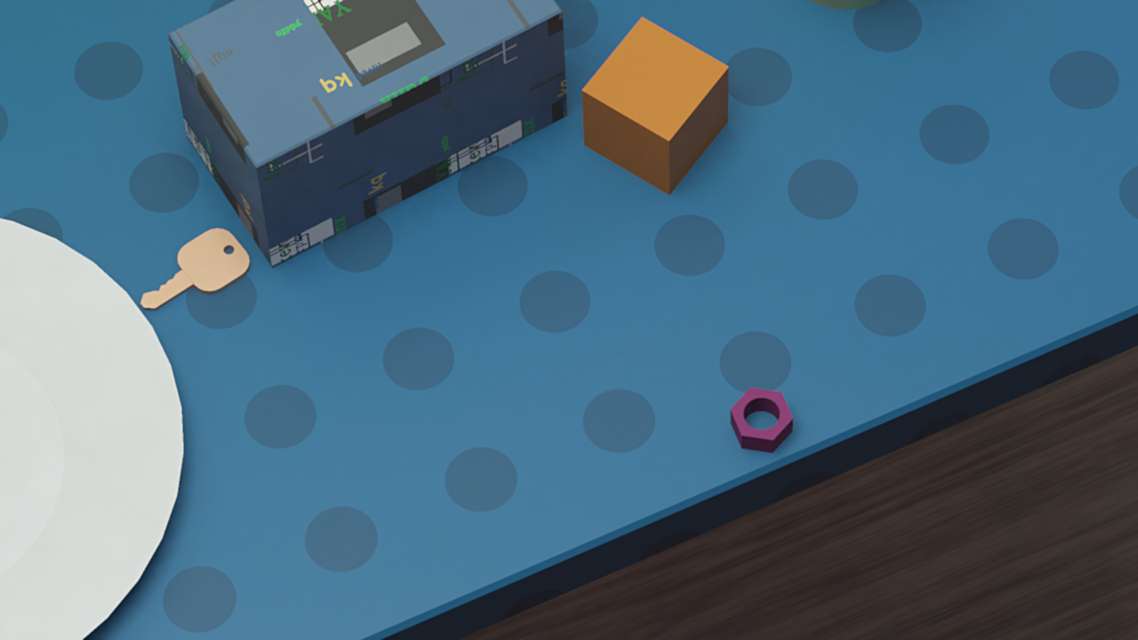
Give me the range from the camera to the nut seen at <766, 404>. Report lengths in feet.
5.3 ft.
Compute the depth of the spot at pixel <555, 145> in camera coordinates. Report lengths in feet.
5.5 ft.
At what distance from the camera does the key seen at <203, 268> appear? Report lengths in feet.
5.4 ft.
How far away does the box seen at <358, 102> sit from the point where this was shot? Report lengths in feet.
5.2 ft.
Compute the depth of the block seen at <655, 106> in camera coordinates. Report lengths in feet.
5.4 ft.
Next: depth of the spot at pixel <872, 637> minus depth of the spot at pixel <670, 44>. Report lengths in feet.
2.0 ft.
distance the spot at pixel <848, 29> and the box seen at <358, 102>
Report lengths in feet.
0.7 ft.
Give me the depth of the spot at pixel <45, 277>. Report lengths in feet.
5.4 ft.
